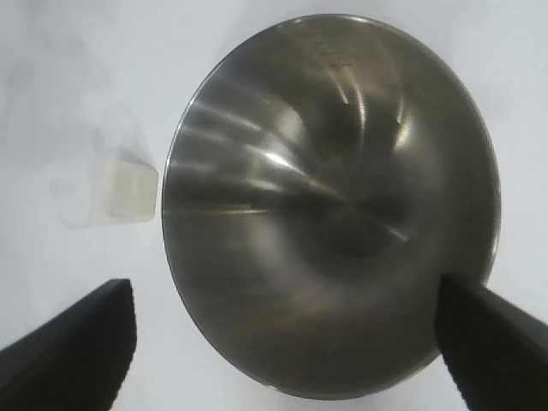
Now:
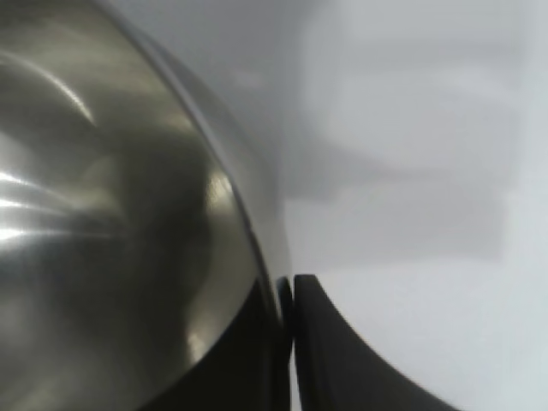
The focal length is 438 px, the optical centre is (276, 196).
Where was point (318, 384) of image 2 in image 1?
on the gripper
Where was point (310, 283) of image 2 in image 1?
on the gripper
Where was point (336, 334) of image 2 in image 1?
on the gripper
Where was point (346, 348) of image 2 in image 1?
on the gripper
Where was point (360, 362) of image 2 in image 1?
on the gripper
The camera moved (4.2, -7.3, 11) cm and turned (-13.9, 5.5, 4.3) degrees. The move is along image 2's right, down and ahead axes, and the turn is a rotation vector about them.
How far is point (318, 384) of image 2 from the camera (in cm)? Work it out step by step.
In image 1: it moves with the camera, so can't triangulate
Estimated depth ~ 7.0 cm
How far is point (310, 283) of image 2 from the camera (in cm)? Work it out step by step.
In image 1: it moves with the camera, so can't triangulate
Estimated depth ~ 11.3 cm
